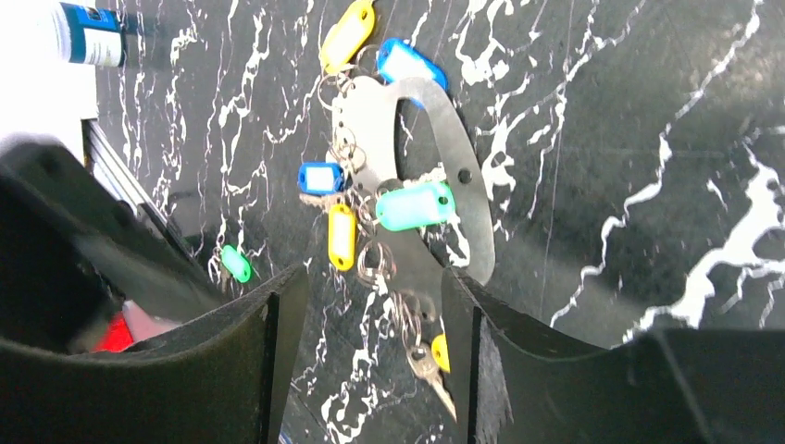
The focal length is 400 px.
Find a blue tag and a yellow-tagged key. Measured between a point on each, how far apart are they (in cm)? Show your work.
Blue tag: at (319, 178), depth ≈ 28.0 cm
Yellow-tagged key: at (347, 34), depth ≈ 24.1 cm
Gap in the image plane ≈ 8.5 cm
Depth gap = 28.0 − 24.1 = 3.9 cm
Distance = √(gap in the image plane² + depth gap²) = √(8.5² + 3.9²) = 9.4 cm
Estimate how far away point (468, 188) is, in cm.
20.9
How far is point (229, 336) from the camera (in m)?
0.081
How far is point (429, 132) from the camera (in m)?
0.219
